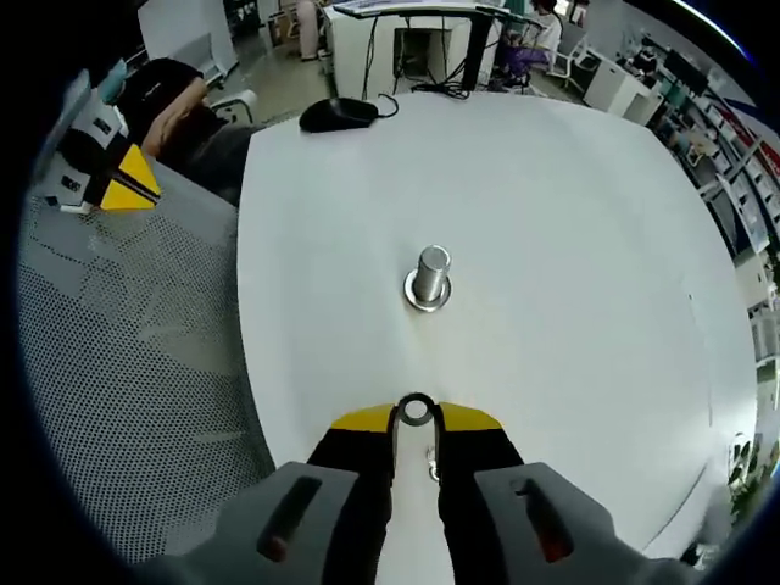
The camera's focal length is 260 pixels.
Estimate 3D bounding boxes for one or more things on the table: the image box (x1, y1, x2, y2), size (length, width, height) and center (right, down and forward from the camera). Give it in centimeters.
silver metal bolt: [405, 245, 451, 312]; [3.3, 2.6, 6.8]; [2.6, -0.6, 17.4] cm

